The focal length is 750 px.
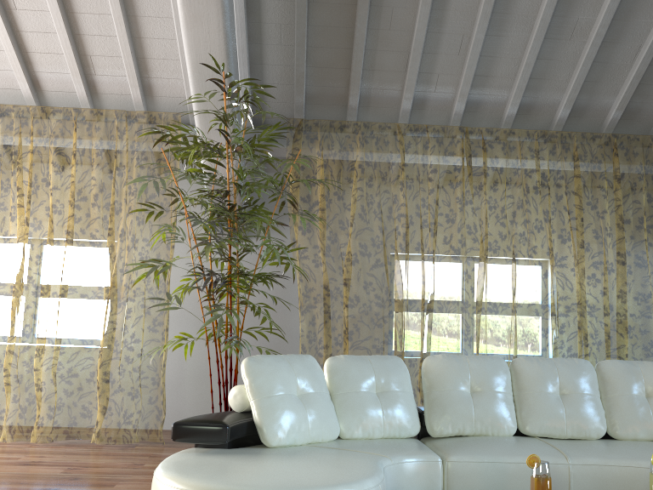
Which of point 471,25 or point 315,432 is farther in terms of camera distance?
point 471,25

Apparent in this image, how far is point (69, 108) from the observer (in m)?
13.6

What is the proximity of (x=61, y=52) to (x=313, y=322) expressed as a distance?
7.10 metres

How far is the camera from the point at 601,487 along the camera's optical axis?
3.43 m

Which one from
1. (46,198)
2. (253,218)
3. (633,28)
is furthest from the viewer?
(46,198)

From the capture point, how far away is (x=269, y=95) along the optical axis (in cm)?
498

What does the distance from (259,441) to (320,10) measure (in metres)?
3.07

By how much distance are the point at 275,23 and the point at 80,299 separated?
9.26m

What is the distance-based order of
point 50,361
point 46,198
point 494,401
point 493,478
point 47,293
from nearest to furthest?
point 493,478 < point 494,401 < point 50,361 < point 46,198 < point 47,293

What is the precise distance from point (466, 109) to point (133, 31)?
2.66 meters

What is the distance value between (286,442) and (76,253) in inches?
431

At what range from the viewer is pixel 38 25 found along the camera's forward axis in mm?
5449

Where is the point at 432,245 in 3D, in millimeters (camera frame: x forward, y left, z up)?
(11604, -1635, -6)

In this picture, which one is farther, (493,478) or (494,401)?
(494,401)

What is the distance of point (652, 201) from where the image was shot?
451 inches

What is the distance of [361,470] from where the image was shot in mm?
2956

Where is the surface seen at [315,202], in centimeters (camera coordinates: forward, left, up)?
(1225, 18, 69)

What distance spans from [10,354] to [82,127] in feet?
26.6

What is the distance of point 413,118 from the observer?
20.3ft

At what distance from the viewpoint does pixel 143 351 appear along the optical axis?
12.9 meters

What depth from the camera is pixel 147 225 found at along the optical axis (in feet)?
43.3

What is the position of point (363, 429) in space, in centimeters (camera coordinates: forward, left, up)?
(373, -18, -90)

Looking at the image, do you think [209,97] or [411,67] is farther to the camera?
[411,67]
